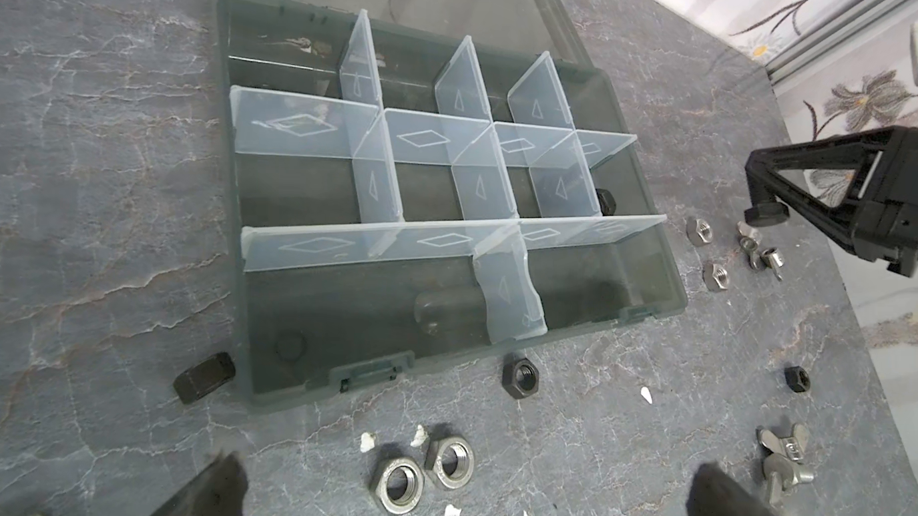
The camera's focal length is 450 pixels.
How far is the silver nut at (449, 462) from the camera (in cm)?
24.8
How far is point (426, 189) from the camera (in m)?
0.306
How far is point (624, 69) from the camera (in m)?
0.499
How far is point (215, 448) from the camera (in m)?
0.200
